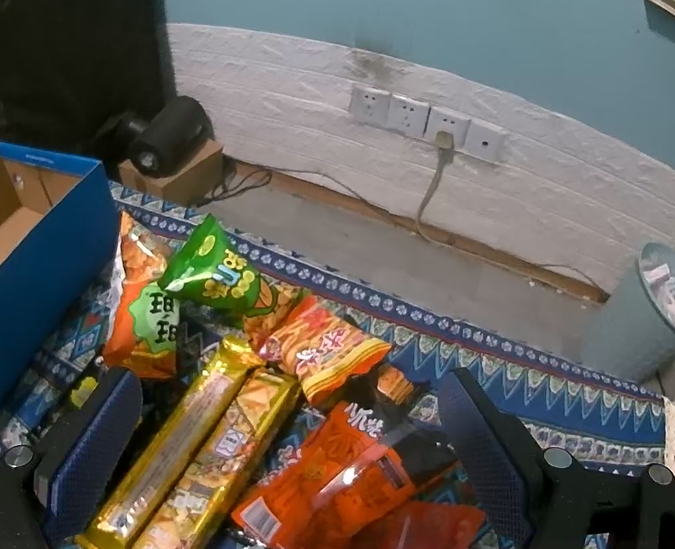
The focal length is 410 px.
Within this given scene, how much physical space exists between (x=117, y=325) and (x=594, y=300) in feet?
3.68

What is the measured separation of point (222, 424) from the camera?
296mm

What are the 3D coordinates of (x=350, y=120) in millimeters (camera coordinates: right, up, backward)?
(33, 343, -870)

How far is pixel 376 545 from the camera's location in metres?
0.24

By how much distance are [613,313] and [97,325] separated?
0.91m

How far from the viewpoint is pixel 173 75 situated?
909 mm

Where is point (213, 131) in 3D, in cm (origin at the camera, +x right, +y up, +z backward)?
(-32.4, 38.1, -100.0)

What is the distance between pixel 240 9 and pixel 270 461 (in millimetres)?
842

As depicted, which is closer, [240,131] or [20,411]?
[20,411]

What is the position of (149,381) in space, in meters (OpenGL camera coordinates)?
(-0.163, -0.096, -0.322)

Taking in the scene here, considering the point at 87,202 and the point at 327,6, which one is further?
the point at 327,6

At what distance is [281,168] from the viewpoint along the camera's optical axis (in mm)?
1041

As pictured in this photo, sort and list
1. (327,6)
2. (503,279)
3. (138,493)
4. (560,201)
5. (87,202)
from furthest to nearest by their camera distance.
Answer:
(503,279) → (560,201) → (327,6) → (87,202) → (138,493)

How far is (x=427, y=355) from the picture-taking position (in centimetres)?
37.7

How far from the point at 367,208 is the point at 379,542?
34.54 inches

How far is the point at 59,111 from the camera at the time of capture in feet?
2.31

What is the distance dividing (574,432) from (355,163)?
0.77m

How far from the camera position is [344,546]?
22.9 cm

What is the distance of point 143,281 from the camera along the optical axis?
31.0 cm

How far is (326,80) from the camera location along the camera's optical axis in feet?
2.65

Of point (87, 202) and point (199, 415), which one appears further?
point (87, 202)

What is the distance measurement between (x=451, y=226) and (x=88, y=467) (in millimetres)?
997

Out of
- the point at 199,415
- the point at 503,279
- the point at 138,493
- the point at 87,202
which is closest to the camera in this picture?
the point at 138,493
